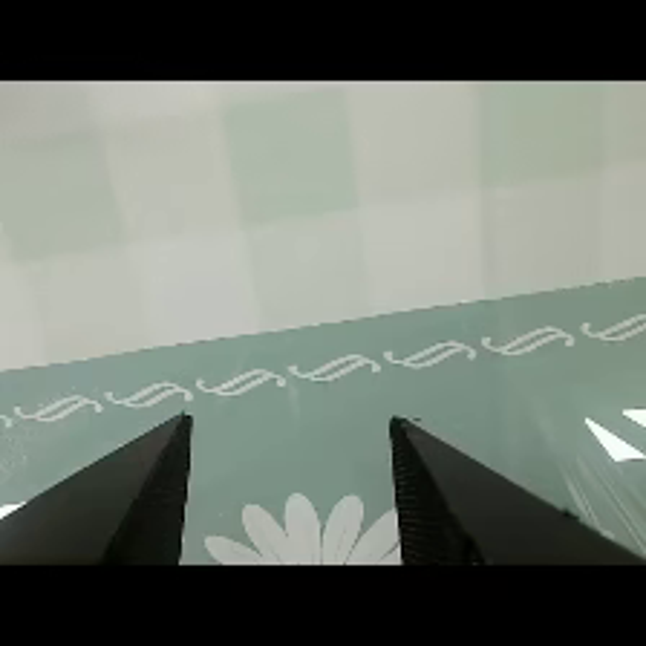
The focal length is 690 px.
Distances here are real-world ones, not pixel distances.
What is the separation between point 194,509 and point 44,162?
0.470ft

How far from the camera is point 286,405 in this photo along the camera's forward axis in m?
0.26

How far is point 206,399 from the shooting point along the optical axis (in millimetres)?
259

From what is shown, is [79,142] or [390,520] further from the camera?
[390,520]

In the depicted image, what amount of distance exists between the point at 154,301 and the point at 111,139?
0.06 meters

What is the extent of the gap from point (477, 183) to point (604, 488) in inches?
5.40

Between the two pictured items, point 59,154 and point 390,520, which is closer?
point 59,154

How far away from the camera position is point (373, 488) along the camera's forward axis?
0.28 meters

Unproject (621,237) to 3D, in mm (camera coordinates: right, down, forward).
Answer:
(108, -32, 232)

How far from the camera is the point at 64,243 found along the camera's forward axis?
0.23 metres

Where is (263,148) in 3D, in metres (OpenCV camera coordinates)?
(-0.012, -0.059, 0.221)

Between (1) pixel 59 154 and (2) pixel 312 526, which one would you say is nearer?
(1) pixel 59 154

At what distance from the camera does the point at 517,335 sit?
0.25m

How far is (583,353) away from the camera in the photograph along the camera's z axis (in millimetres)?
251

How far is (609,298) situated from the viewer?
242mm

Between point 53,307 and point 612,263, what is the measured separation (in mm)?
194

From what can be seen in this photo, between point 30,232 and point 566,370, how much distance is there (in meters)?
0.20

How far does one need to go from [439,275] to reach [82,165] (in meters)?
0.12

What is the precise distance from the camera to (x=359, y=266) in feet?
0.78

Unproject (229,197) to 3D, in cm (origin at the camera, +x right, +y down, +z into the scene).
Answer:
(-2.3, -4.5, 22.8)

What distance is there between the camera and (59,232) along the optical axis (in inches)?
9.17
